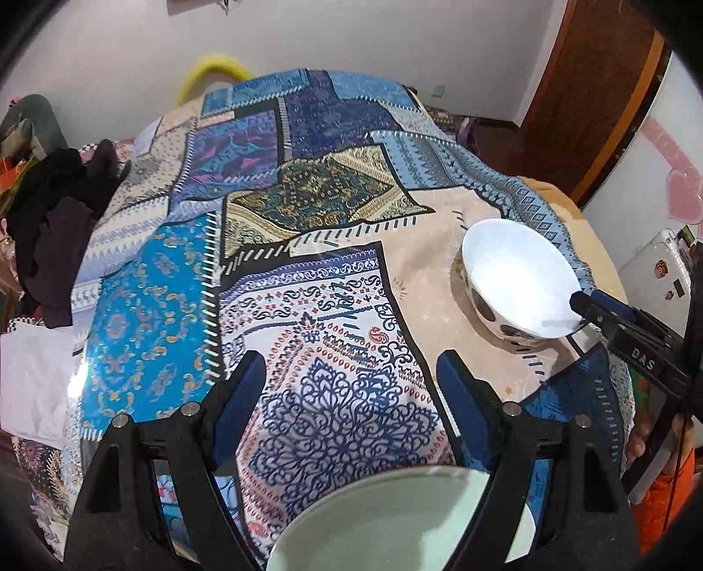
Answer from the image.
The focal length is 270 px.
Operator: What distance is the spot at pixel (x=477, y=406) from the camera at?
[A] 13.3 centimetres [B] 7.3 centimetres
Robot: [B] 7.3 centimetres
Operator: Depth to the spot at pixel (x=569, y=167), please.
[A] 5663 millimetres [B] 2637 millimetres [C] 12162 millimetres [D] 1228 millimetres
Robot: [D] 1228 millimetres
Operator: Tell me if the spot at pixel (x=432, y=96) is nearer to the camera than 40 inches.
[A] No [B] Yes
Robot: [A] No
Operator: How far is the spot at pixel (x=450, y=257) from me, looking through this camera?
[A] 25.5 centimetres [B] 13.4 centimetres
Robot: [A] 25.5 centimetres
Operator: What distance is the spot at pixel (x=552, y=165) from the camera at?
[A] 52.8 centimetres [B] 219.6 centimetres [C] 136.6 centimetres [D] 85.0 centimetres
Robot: [C] 136.6 centimetres
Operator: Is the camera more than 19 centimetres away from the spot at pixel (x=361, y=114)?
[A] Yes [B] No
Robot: [A] Yes
